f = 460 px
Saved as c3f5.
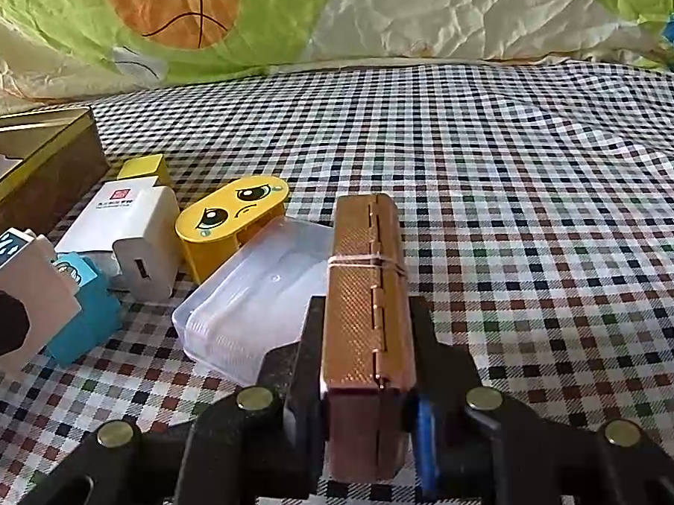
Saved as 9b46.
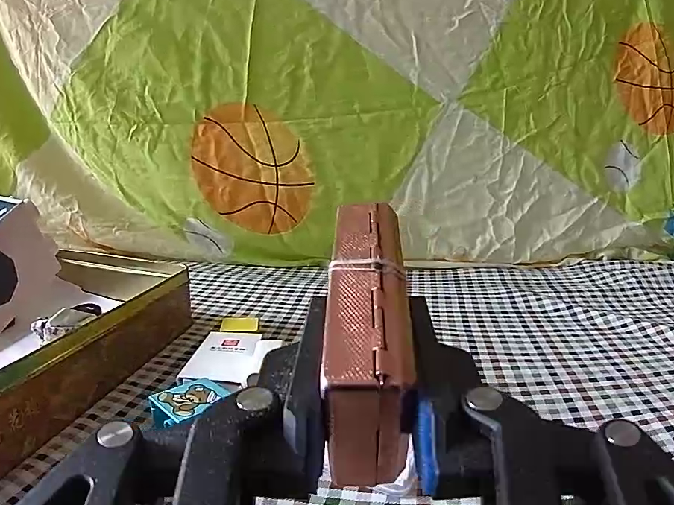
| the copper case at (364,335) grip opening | 2 cm |
